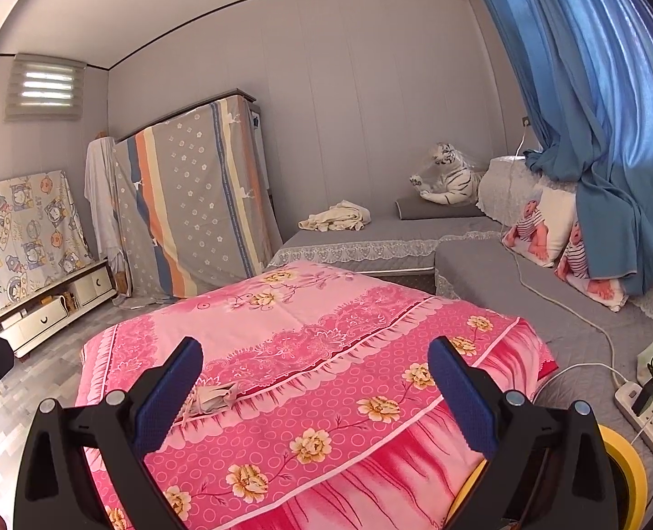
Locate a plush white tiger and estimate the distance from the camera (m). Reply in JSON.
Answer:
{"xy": [446, 179], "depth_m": 2.058}

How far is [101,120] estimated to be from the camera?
2.30 m

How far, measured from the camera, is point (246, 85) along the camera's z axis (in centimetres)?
221.1

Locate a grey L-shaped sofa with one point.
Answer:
(362, 231)

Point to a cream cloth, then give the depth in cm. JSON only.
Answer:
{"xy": [337, 217], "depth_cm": 202.6}

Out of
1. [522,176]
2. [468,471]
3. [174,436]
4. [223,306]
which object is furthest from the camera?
[522,176]

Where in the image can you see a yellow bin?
(622, 477)

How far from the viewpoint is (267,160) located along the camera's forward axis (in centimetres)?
242.7

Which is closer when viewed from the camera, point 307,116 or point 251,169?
point 251,169

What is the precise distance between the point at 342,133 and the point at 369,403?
2366 millimetres

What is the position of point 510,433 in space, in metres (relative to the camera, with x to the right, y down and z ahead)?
(0.050, 0.045, 0.053)

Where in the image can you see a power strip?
(649,412)

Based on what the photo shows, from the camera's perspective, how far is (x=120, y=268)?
2415 millimetres

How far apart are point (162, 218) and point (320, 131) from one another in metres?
1.61

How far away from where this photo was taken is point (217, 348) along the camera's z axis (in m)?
0.49

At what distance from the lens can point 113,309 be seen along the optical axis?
7.175 feet

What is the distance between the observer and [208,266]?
2.23 metres

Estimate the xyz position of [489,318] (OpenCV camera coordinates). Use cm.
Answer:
(29.8, 9.9, 44.3)

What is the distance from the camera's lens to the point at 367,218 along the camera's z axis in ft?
6.89

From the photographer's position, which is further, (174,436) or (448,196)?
(448,196)

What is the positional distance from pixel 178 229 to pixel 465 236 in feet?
7.24

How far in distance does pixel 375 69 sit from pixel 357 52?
24.7 centimetres
